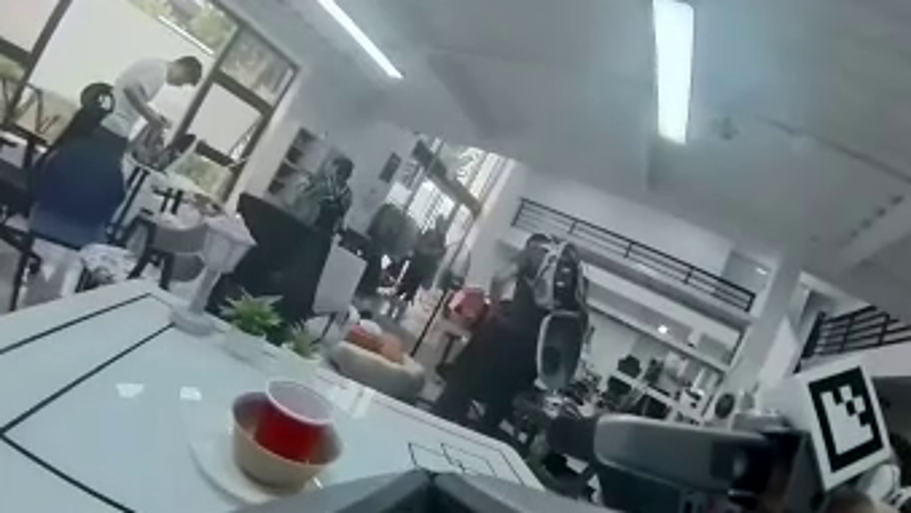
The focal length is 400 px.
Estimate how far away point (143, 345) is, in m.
0.455
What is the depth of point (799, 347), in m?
3.858
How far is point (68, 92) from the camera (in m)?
2.919
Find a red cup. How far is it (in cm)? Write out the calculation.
Location: (294, 423)
Edge pixels: (262, 410), (326, 431)
Apparent size = √((326 - 262)² + (431 - 410)²) = 67 px
Actual size ≈ 6.3 cm
Distance from the camera = focal length × actual size / apparent size = 400 × 6.3 / 67 = 37.6 cm
